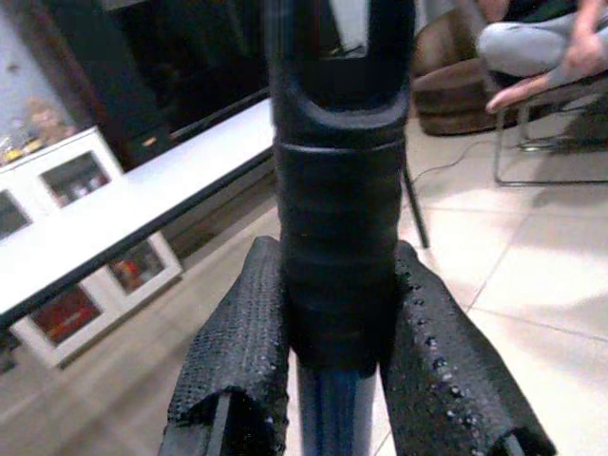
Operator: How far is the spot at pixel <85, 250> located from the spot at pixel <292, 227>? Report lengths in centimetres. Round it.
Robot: Looks like 80 centimetres.
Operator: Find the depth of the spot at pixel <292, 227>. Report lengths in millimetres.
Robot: Its depth is about 69 millimetres.
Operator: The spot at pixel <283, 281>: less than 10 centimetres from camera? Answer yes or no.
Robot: Yes.
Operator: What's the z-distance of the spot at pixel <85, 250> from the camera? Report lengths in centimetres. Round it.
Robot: 74 centimetres.
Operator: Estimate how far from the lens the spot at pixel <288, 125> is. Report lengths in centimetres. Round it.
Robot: 6 centimetres from the camera.
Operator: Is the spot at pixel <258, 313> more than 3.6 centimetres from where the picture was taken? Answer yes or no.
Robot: Yes.
